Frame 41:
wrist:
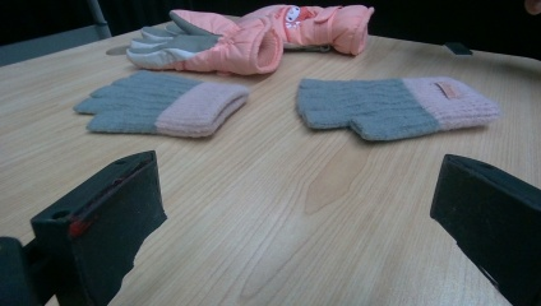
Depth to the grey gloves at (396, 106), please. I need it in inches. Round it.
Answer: About 9 inches
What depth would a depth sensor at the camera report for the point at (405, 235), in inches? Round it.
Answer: About 6 inches
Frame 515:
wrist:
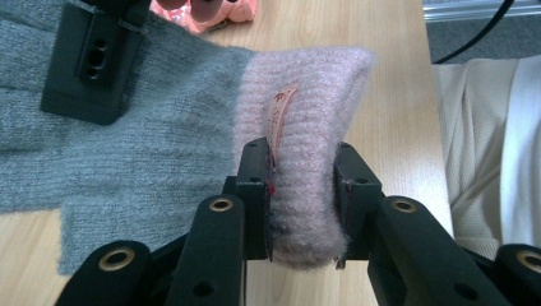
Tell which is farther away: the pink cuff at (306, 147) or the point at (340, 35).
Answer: The point at (340, 35)
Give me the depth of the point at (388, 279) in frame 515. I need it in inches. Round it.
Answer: About 3 inches
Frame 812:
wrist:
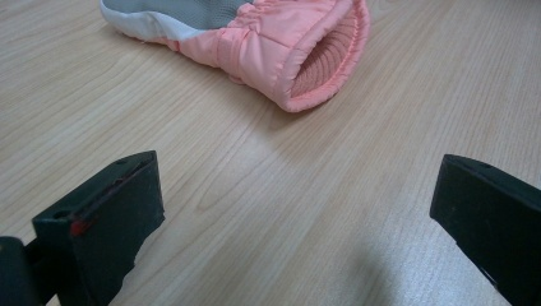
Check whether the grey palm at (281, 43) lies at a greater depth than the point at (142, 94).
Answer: No
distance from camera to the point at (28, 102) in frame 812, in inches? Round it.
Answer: About 7 inches
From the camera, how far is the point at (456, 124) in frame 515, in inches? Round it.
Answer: About 11 inches
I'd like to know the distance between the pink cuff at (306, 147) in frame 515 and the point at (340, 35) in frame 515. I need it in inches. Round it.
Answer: About 11 inches
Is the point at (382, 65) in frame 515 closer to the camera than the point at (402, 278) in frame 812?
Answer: No
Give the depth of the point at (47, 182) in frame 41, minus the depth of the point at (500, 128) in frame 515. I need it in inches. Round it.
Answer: -3 inches
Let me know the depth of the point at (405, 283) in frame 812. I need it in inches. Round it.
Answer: About 4 inches
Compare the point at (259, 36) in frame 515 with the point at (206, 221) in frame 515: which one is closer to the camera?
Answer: The point at (206, 221) in frame 515
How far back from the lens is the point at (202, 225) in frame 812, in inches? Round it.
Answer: About 5 inches
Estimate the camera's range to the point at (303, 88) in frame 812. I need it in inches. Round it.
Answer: About 6 inches
